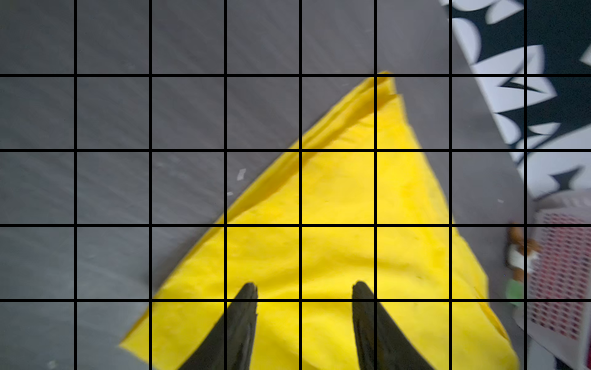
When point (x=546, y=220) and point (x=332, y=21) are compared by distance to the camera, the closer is point (x=332, y=21).
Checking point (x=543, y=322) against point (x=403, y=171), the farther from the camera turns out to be point (x=543, y=322).
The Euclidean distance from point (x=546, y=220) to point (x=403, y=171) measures five hundred forty-eight millimetres.
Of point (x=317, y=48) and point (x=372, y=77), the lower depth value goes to point (x=317, y=48).
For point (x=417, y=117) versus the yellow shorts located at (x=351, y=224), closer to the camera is the yellow shorts located at (x=351, y=224).
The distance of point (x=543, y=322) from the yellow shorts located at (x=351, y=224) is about five hundred thirty-eight millimetres.
